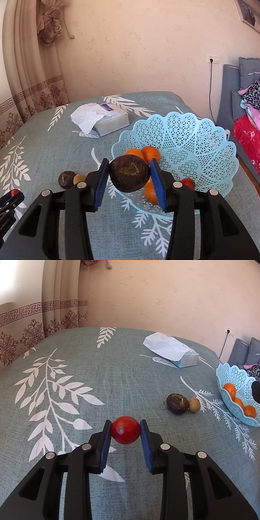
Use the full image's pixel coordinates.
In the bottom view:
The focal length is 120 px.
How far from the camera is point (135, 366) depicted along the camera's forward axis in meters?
0.288

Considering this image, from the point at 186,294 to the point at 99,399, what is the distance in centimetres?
121.5

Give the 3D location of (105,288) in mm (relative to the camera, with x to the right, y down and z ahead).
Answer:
(-201, -869, 768)

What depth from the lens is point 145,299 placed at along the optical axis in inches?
33.43

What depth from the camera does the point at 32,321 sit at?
0.322 metres

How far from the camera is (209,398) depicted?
0.777 feet

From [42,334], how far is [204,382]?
632 millimetres

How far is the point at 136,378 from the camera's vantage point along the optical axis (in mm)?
257

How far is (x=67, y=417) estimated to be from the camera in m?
0.164

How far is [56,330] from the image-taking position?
0.496m

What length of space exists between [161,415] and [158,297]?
42.56 inches

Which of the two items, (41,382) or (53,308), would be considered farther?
(53,308)

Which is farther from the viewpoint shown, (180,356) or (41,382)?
(180,356)

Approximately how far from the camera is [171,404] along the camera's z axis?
19.4cm

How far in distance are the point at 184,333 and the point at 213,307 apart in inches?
19.00

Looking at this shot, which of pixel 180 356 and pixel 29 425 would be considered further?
pixel 180 356

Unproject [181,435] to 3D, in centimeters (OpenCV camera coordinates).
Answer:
(7.9, 6.8, 16.7)
